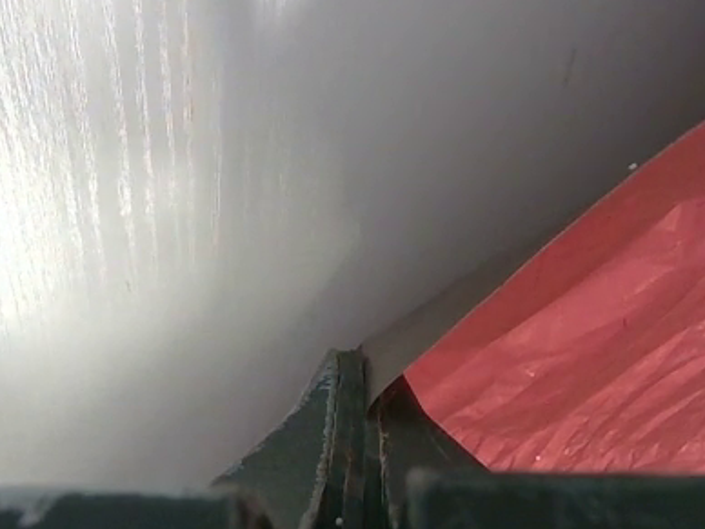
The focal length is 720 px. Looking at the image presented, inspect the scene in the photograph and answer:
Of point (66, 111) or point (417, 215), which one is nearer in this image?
point (66, 111)

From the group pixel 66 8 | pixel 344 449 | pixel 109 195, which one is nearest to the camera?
pixel 344 449

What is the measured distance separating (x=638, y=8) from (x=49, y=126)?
13.2 centimetres

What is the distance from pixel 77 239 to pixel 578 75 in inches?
4.84

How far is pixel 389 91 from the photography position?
16.1 cm

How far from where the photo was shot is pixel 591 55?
16.7cm

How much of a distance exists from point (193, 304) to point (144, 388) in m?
0.03

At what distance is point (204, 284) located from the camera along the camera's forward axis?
0.18 m

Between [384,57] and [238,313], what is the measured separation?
75mm

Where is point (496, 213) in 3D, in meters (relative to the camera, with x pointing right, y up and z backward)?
(0.038, 0.013, -0.189)

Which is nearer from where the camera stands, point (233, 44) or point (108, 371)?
point (233, 44)

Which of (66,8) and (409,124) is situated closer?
(66,8)

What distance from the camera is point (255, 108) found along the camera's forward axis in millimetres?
155

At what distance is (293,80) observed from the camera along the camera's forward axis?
0.15m

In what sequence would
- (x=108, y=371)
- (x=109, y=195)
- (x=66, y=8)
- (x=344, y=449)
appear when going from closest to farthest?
(x=344, y=449) < (x=66, y=8) < (x=109, y=195) < (x=108, y=371)

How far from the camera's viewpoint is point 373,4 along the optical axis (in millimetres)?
148

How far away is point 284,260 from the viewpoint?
18.1 cm

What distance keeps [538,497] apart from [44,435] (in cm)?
18.9

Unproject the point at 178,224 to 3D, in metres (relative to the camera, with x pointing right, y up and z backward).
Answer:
(-0.040, 0.009, -0.167)

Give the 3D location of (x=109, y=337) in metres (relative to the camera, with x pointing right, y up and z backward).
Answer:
(-0.061, -0.018, -0.181)

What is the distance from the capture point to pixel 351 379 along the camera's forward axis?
0.12 metres

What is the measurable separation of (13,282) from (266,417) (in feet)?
0.27

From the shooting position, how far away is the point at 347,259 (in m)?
0.19
